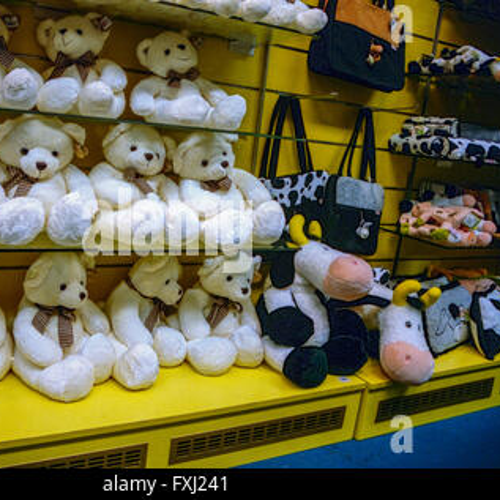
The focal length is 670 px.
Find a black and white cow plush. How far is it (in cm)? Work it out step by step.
Location: (311, 313)
Edges: (311, 387), (314, 223)
Size in pixels = sqrt((314 - 311)^2 + (387 - 223)^2) = 164 px
Real size: about 37.0 cm
Depth = focal length * real size / size in pixels = 670 * 37.0 / 164 = 151.2 cm
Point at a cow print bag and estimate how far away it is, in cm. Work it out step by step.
Location: (295, 183)
Edges: (278, 98), (308, 220)
Size in pixels = sqrt((308 - 278)^2 + (220 - 98)^2) = 126 px
Real size: about 30.1 cm
Depth = focal length * real size / size in pixels = 670 * 30.1 / 126 = 160.1 cm
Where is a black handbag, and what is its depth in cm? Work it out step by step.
Location: (354, 197)
Edges: (349, 251), (365, 108)
Size in pixels = sqrt((365 - 349)^2 + (251 - 108)^2) = 144 px
Real size: about 35.3 cm
Depth = focal length * real size / size in pixels = 670 * 35.3 / 144 = 164.2 cm
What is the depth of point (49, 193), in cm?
128.8
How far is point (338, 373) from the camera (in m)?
1.506
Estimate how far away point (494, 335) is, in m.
1.724
